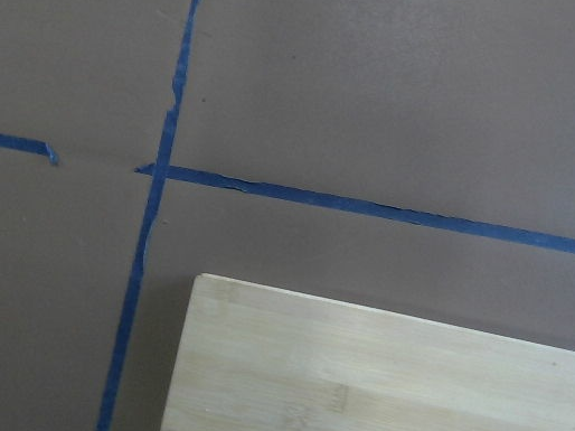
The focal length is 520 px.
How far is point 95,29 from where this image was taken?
0.404 metres

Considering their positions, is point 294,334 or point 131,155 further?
point 131,155

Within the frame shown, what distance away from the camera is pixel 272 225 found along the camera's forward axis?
0.383 m

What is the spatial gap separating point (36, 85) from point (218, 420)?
28.5 centimetres

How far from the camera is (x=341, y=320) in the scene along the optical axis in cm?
36.2

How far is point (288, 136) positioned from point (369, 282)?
124 mm

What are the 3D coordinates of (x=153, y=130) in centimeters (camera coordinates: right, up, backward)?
(-10.1, 6.4, -39.4)

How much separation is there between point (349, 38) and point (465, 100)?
9.9 cm

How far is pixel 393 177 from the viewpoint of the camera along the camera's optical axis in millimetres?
379

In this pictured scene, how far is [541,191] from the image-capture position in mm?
371

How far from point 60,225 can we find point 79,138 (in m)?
0.067

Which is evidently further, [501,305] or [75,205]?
[75,205]

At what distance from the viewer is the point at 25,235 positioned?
395mm

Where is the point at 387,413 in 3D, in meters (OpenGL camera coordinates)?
(0.069, -0.136, -0.353)

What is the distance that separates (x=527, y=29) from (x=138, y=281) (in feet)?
1.133

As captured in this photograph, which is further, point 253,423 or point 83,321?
point 83,321

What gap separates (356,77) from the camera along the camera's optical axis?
15.23 inches

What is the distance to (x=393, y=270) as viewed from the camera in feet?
1.227

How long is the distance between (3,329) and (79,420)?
3.46 inches

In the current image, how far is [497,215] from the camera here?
14.64 inches

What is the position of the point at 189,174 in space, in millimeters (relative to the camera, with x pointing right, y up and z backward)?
(-73, 31, -390)
